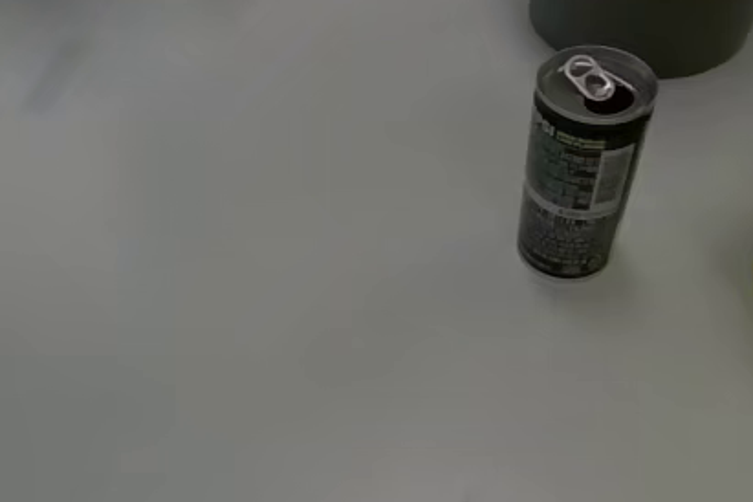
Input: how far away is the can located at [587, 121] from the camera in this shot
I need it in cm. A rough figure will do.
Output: ~30 centimeters.
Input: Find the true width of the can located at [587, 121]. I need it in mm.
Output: ~49 millimeters.
